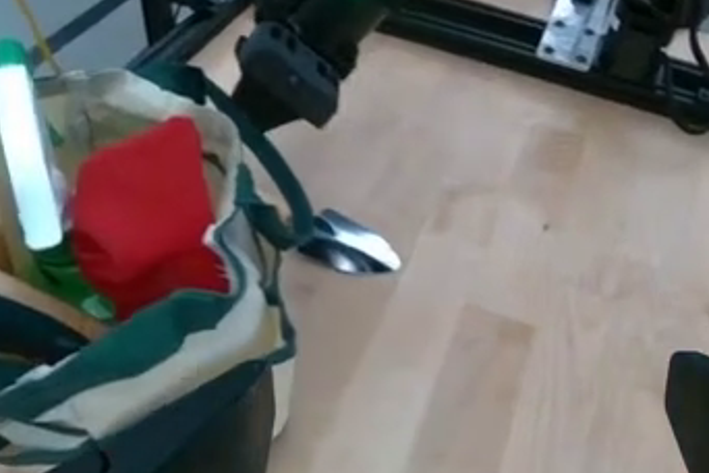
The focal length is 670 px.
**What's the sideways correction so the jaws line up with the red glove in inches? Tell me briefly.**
Something like 4.5 inches left.

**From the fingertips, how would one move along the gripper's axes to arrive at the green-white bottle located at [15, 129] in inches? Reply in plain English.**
6.4 inches left, 0.6 inches up and 6.6 inches forward from the fingertips.

